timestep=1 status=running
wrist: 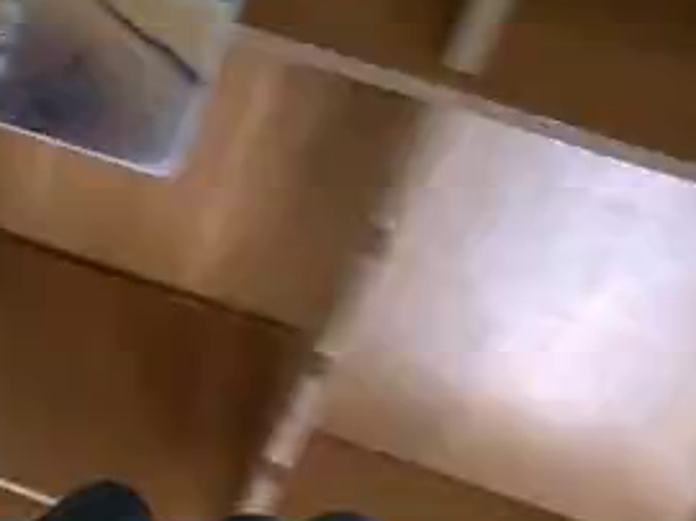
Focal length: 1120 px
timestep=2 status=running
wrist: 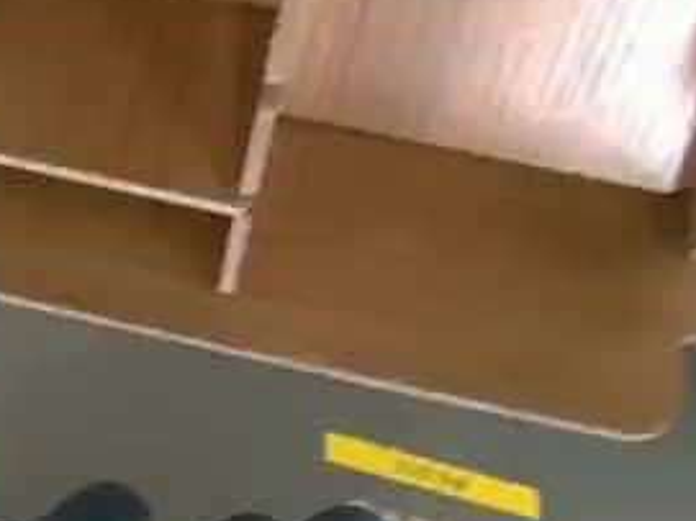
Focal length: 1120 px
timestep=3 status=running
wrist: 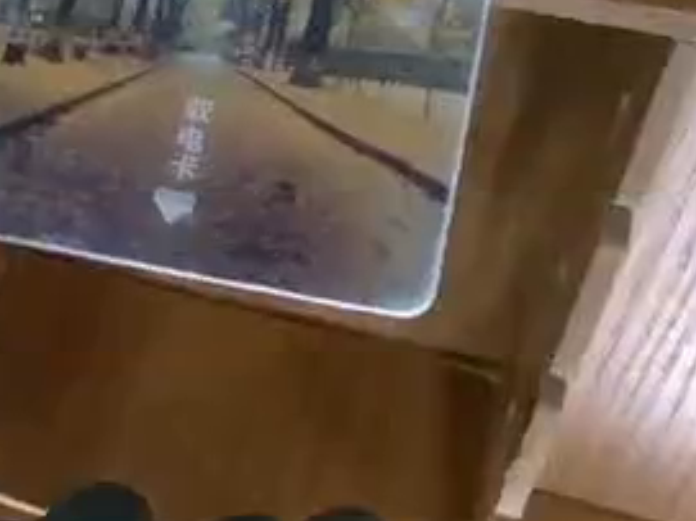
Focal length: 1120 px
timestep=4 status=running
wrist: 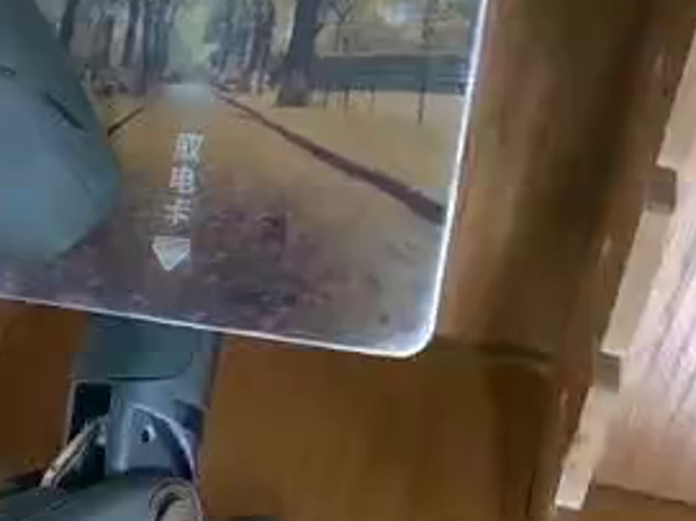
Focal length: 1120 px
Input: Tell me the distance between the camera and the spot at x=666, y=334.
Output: Roughly 20.8 cm
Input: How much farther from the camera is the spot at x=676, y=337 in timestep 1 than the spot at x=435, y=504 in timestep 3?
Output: 4.0 cm
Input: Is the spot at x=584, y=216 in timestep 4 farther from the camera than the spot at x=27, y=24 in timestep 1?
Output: Yes
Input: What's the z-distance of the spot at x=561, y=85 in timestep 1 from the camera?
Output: Roughly 17.1 cm
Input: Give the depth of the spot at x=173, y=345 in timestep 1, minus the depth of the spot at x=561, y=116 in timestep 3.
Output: 5.8 cm
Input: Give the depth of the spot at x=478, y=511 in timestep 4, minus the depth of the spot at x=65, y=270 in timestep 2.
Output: -4.7 cm
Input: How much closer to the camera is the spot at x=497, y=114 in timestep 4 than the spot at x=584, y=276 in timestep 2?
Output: 8.6 cm
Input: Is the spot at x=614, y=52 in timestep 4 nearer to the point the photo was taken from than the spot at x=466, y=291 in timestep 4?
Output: Yes
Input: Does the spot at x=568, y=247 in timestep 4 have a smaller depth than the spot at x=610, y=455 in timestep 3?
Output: Yes
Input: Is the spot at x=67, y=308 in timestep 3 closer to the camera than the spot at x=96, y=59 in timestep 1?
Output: No
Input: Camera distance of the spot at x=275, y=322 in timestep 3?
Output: Roughly 21.7 cm
